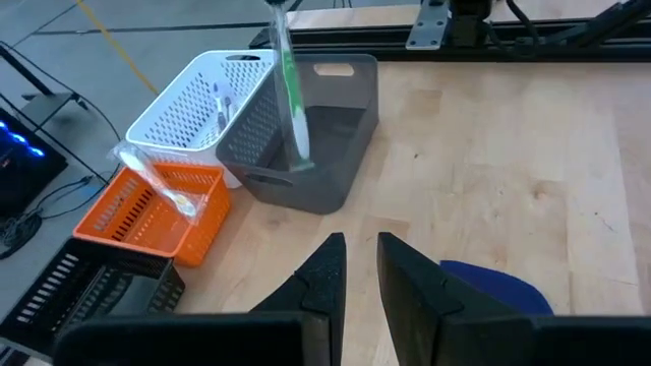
Would the orange bin seen at (132, 222) be cut away before the middle if you cropped the photo bit by bit from its left side?

yes

If the camera wanted to lean toward the orange bin seen at (132, 222), which way would it lean, left or right?

left

